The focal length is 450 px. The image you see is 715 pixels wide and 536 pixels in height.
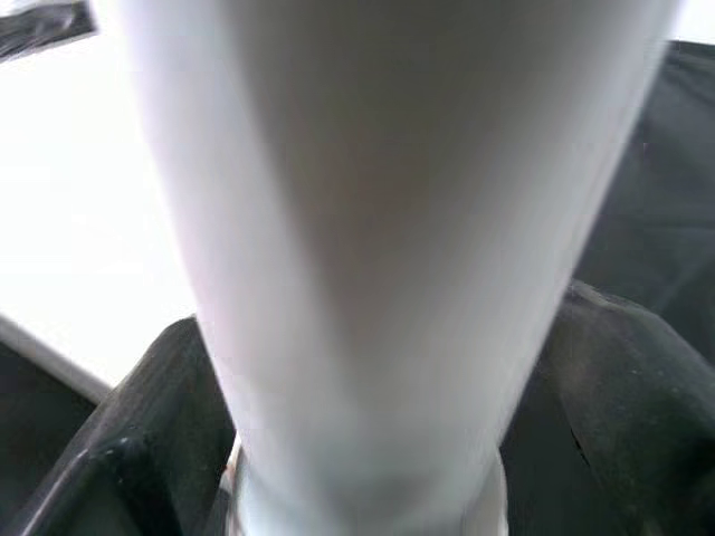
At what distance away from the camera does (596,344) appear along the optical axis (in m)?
0.070

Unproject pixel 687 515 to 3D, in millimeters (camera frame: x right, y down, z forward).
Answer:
(41, 32, 57)

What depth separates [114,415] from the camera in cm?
5.6

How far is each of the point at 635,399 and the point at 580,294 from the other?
1.8cm

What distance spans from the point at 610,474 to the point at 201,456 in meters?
0.063

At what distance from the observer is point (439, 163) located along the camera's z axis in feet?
0.134

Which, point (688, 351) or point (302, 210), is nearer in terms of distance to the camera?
point (302, 210)

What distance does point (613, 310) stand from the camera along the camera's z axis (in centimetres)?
6.9

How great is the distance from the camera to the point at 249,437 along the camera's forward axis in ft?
0.219

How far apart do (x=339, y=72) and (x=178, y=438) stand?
0.172ft

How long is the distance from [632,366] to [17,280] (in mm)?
205

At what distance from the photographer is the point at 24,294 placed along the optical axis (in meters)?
0.172

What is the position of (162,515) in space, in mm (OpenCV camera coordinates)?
(-26, 34, 59)

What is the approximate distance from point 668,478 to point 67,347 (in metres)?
0.175

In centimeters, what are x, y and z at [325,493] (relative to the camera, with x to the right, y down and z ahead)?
(-0.4, 3.2, 6.2)

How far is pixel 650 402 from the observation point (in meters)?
0.062

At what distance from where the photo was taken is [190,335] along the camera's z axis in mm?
66

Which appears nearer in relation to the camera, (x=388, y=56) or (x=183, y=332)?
(x=388, y=56)

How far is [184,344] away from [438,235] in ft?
0.135

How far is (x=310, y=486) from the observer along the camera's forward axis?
0.063m

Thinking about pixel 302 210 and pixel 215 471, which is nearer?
pixel 302 210
